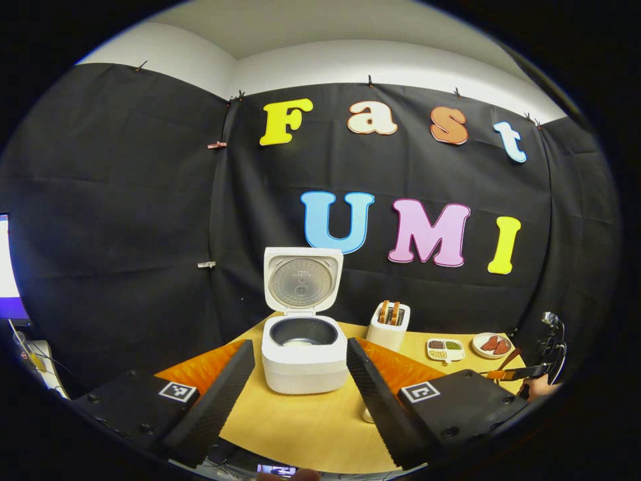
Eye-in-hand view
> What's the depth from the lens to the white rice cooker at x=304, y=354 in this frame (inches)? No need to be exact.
17
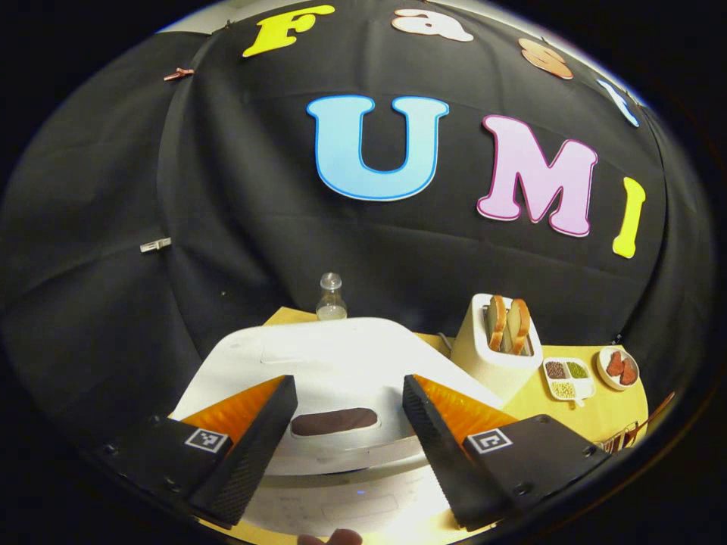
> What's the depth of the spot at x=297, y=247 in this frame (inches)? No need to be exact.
23
